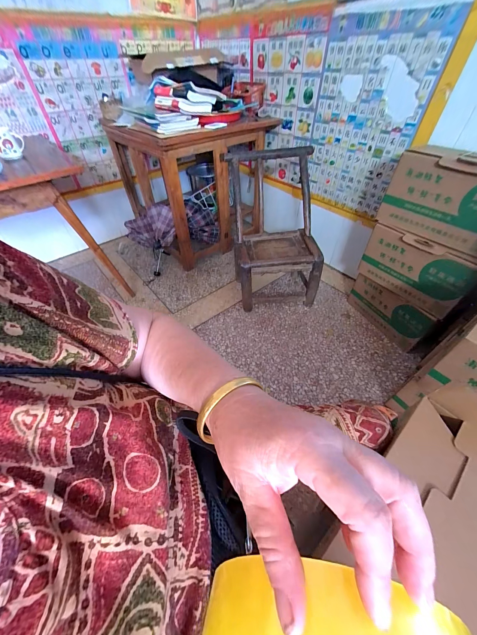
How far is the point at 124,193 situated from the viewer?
1.60 metres

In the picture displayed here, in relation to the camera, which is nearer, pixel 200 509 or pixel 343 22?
pixel 200 509

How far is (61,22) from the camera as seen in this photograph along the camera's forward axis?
3.657 ft

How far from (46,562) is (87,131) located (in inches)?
74.79

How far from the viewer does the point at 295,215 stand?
1.51 m

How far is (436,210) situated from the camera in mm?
775

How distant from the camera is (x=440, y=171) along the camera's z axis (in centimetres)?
71.3

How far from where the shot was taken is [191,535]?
232 millimetres

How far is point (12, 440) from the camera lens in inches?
5.79

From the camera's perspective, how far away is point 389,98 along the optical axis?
2.852 ft

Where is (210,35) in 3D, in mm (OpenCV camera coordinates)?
(-155, -1545, 1302)

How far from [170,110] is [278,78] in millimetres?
512

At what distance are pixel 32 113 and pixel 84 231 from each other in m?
0.77

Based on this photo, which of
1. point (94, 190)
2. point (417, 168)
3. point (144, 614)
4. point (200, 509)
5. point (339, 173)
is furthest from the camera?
point (94, 190)

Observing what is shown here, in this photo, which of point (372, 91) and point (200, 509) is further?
point (372, 91)

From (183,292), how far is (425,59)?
4.193 feet

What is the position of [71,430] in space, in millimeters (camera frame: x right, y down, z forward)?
(-125, 85, 178)

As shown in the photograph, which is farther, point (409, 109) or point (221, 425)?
point (409, 109)

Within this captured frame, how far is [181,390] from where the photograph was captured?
8.79 inches

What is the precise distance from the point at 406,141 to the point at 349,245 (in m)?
0.49

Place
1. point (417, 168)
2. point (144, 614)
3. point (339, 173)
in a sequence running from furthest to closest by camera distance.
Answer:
point (339, 173), point (417, 168), point (144, 614)

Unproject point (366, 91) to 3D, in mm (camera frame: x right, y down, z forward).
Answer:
(478, -845, 887)

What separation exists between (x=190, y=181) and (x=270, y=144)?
63.3 cm
